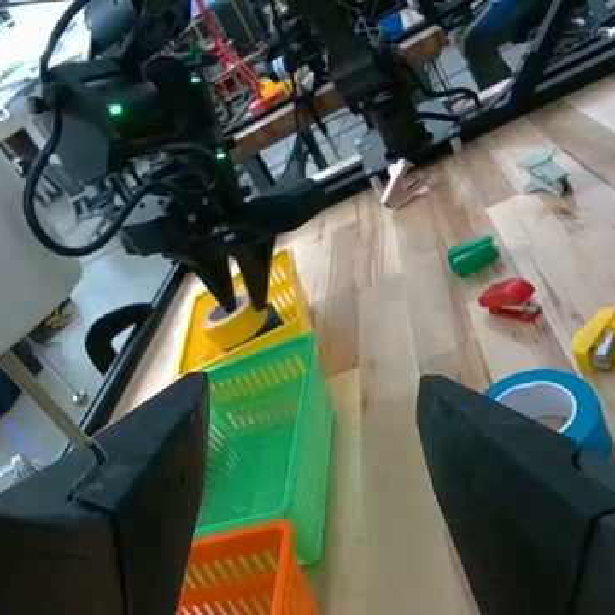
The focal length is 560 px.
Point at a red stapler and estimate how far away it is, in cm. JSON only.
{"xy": [509, 303], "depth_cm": 36.9}
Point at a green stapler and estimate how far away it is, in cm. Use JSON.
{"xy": [474, 257], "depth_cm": 44.5}
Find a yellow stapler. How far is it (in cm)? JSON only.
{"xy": [603, 339], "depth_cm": 30.4}
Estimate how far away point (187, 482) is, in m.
0.087
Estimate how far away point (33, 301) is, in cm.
31.1
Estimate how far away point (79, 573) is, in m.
0.052
